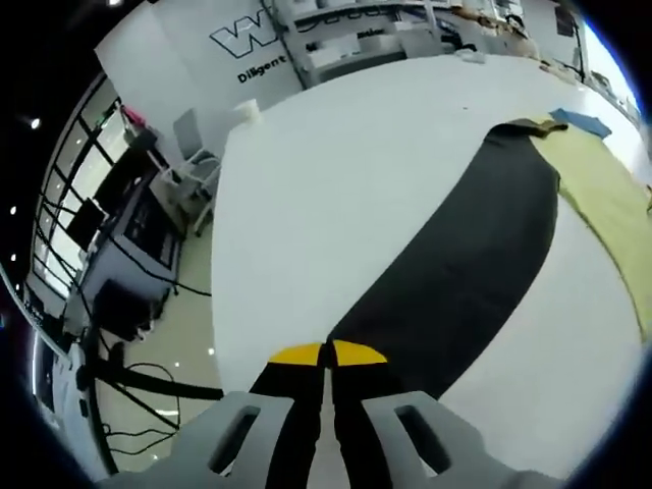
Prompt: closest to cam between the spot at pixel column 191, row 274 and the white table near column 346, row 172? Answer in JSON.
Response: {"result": "white table near column 346, row 172"}

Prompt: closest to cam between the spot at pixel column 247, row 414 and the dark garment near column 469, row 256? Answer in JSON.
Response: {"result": "spot at pixel column 247, row 414"}

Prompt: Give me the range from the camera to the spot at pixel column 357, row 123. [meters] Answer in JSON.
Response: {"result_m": 0.350}

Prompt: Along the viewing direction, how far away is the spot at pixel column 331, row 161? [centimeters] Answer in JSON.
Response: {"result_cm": 29.9}

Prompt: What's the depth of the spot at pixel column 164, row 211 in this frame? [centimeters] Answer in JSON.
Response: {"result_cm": 156.6}

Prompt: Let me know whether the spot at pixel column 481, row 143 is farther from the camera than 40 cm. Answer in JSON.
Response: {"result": false}

